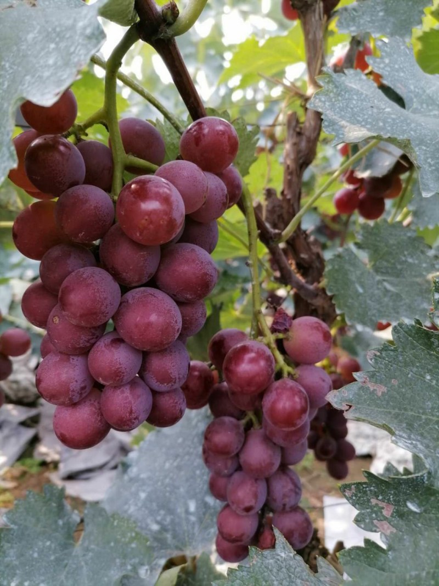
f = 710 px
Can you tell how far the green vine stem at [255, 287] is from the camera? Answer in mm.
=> Its depth is about 329 millimetres.
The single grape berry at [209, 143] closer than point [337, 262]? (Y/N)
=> Y
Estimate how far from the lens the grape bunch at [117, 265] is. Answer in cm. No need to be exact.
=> 27 centimetres or so.
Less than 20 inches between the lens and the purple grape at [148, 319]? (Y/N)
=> Y
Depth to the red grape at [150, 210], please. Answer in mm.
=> Close to 253 millimetres.
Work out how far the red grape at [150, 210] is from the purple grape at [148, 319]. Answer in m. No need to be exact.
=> I get 0.04 metres.
